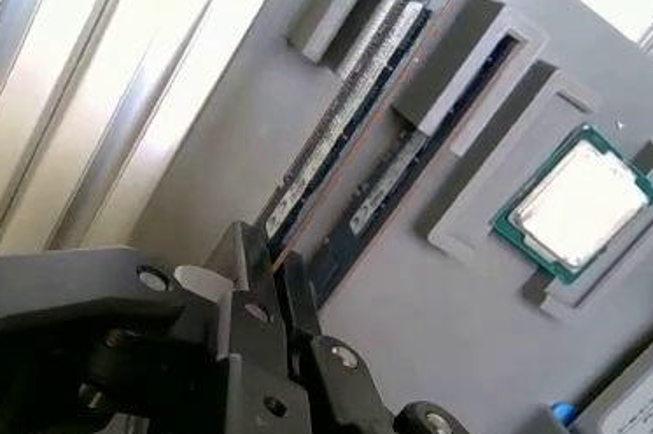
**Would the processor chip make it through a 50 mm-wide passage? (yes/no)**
Yes.

